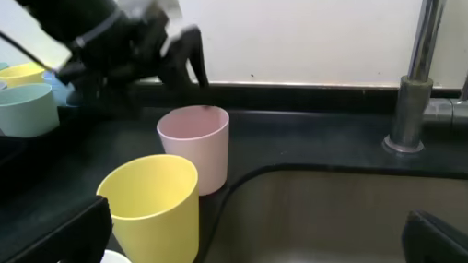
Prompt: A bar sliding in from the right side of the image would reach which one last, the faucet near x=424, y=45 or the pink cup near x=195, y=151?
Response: the pink cup

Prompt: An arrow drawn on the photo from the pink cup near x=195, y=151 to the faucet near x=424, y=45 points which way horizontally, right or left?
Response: right

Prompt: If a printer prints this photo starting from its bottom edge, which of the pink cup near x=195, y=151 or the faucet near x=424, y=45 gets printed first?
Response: the pink cup

